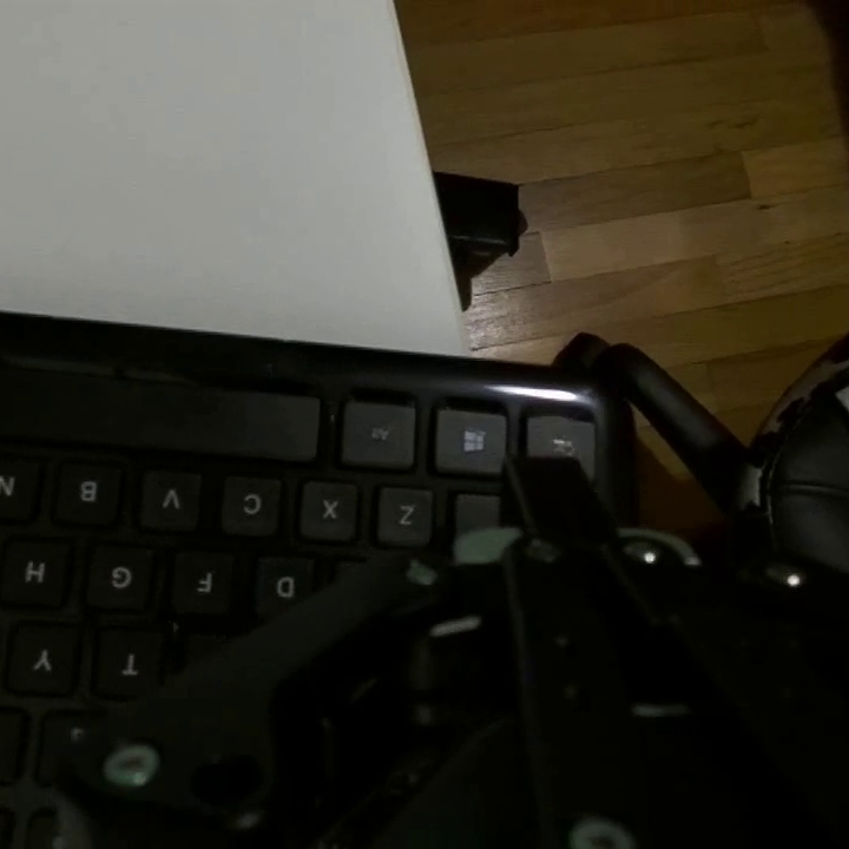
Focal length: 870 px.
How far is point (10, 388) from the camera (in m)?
0.207
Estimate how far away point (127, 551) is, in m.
0.203
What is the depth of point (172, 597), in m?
0.203
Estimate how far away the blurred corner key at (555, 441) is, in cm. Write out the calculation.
Real span ≈ 1.9 cm
Opposite edges: (526, 435), (594, 451)
Span in the image = sqrt((594 - 526)^2 + (451 - 435)^2) = 70 px
Distance from the camera = focal length * real span / span in the image = 870 * 1.9 / 70 = 23.6 cm
